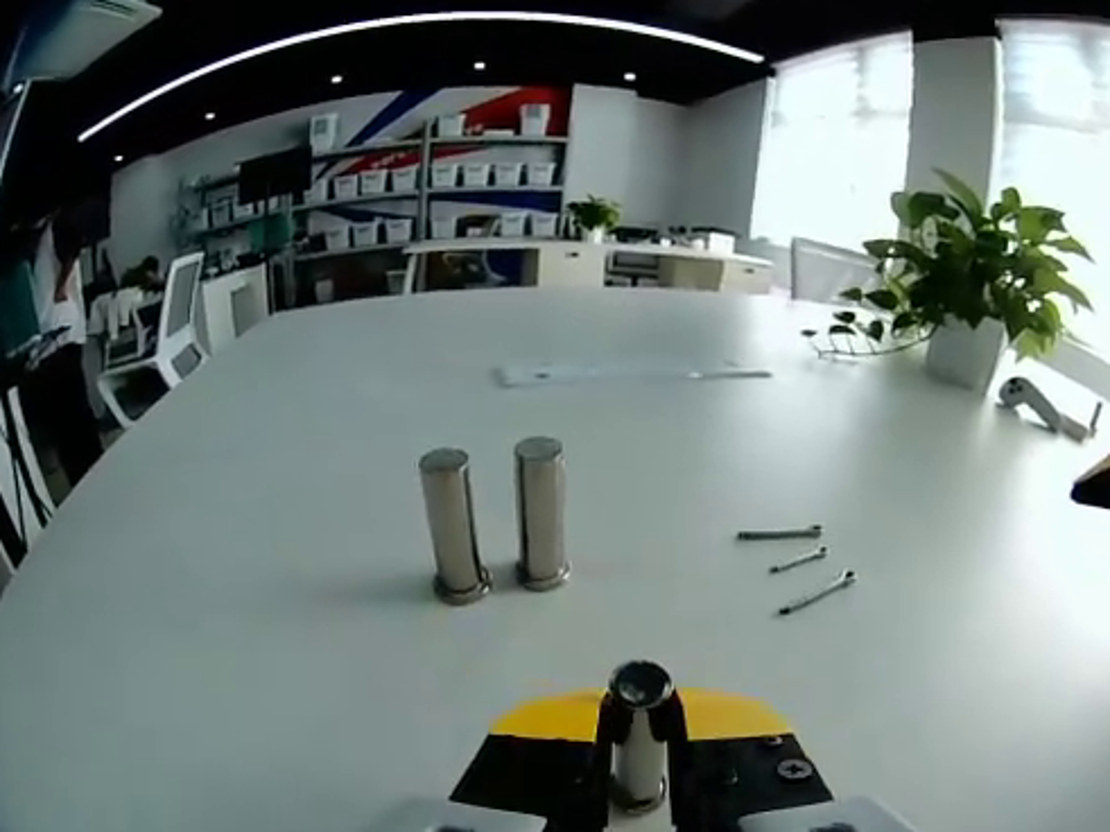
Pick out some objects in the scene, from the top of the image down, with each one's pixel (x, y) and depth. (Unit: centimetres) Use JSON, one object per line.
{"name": "white storage bin", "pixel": [473, 175], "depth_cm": 401.9}
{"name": "white storage bin", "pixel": [371, 182], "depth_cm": 375.7}
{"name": "green potted plant", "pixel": [595, 215], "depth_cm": 290.5}
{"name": "white storage bin", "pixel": [509, 224], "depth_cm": 431.0}
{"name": "white storage bin", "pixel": [439, 227], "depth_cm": 424.1}
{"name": "white desk", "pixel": [548, 263], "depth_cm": 259.6}
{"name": "green potted plant", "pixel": [968, 279], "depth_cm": 53.6}

